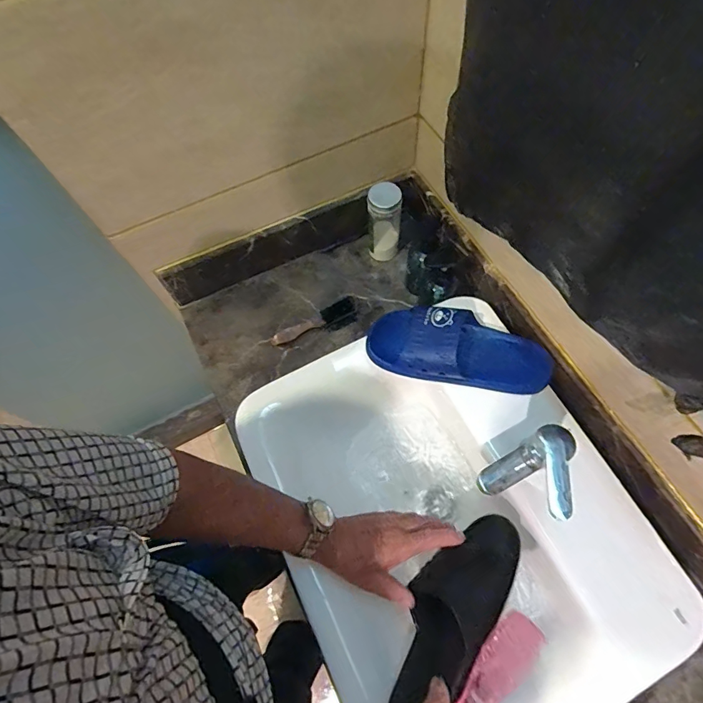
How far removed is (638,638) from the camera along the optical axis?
536 mm

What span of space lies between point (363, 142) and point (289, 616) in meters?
1.188

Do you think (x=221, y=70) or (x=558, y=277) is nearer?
(x=558, y=277)

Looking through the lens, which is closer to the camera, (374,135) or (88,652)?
(88,652)

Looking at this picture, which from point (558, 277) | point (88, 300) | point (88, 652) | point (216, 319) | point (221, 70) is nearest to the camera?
point (88, 652)

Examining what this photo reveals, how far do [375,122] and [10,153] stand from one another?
49.9 centimetres

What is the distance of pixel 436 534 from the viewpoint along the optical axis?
1.767 ft

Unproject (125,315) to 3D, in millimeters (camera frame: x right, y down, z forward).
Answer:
(-367, -58, 721)

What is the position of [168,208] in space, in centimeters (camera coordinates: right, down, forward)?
(-28.1, -22.0, 68.3)

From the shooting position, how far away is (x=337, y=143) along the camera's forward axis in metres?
0.723

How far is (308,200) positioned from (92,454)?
1.893ft

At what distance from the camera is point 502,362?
0.633m

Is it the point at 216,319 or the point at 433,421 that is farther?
the point at 216,319

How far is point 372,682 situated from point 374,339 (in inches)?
18.47

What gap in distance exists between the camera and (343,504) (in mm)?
679

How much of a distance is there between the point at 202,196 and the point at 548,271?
0.511m

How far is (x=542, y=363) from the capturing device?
0.633 meters

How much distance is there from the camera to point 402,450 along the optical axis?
71.6 cm

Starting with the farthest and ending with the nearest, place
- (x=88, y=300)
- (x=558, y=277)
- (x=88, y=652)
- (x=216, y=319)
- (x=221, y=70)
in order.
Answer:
(x=216, y=319) > (x=88, y=300) > (x=221, y=70) > (x=558, y=277) > (x=88, y=652)

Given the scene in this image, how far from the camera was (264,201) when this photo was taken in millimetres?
748

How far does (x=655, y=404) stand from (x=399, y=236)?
1.614ft

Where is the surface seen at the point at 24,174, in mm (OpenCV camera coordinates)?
(-381, -206, 517)

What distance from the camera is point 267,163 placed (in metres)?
0.695
